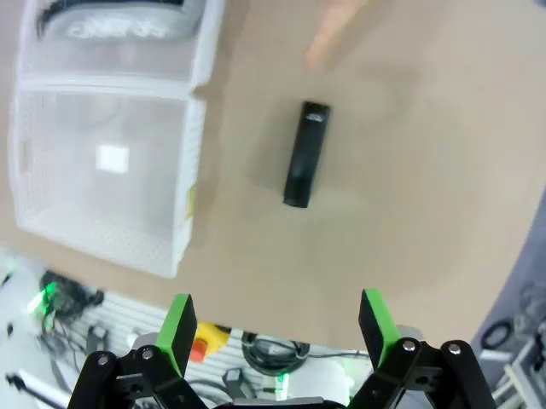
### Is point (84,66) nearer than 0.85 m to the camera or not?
yes

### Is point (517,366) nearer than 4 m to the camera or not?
yes

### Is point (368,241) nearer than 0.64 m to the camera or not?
yes

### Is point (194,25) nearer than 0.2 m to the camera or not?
no

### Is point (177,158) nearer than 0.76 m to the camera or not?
yes

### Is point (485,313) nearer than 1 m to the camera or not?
yes

